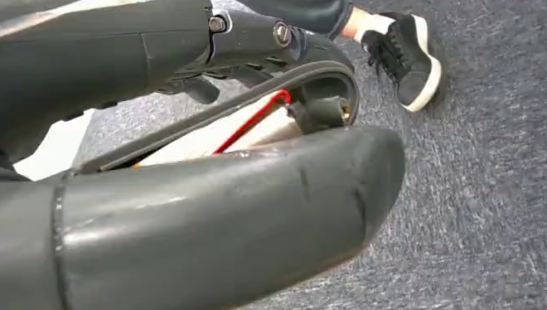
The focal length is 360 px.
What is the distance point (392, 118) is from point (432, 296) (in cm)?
35.8

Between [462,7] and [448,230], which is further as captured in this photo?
[462,7]

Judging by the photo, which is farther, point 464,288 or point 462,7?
point 462,7

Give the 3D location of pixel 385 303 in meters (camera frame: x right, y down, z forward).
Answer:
(0.188, 0.250, 0.596)

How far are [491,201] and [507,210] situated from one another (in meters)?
0.03

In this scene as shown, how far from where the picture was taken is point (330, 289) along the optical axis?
65.6 centimetres

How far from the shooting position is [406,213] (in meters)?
0.65

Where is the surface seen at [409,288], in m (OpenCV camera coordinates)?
(0.224, 0.220, 0.588)

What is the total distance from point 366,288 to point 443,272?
0.13 m

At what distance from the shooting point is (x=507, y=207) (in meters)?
0.57

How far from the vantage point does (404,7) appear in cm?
88.6

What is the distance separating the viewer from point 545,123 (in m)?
0.60

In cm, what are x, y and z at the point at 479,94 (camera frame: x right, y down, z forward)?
(38.8, -11.5, 68.0)

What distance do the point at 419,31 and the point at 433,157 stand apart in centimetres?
27.5

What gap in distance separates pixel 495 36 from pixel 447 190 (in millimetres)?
340

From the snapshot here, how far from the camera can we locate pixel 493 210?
1.891 feet

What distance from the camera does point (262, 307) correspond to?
0.71 meters

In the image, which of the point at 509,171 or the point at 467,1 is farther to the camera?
the point at 467,1

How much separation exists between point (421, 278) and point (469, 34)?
20.15 inches

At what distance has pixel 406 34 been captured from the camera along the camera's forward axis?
73.6 centimetres

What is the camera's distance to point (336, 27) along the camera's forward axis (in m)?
0.77
